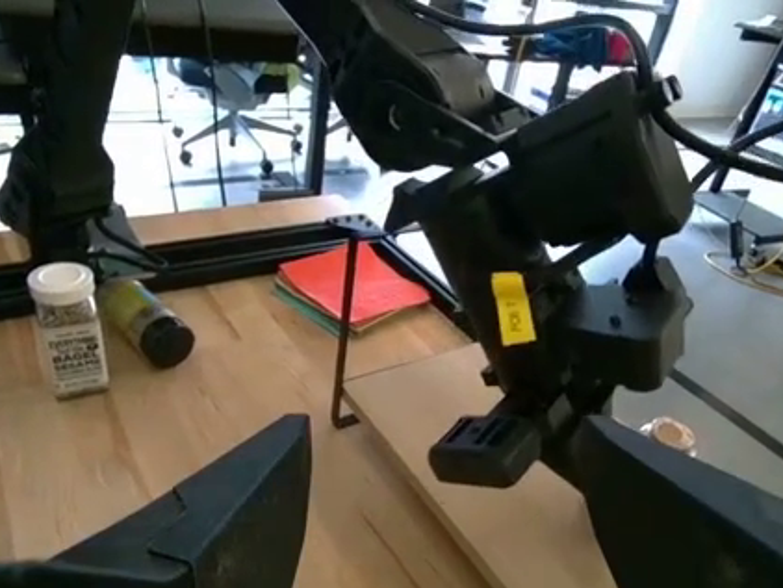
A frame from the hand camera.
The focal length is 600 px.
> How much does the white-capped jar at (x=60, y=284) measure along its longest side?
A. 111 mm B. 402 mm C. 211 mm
A
